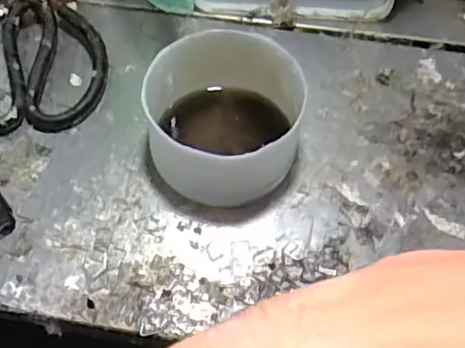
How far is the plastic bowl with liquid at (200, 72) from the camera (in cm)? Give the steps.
Edges: (223, 29), (223, 207)
True size ≈ 10.7 cm
Size in the image = 207 − 29 = 178 px
Focal length ≈ 600 px
Distance = focal length × true size / size in the image = 600 × 10.7 / 178 = 36.1 cm
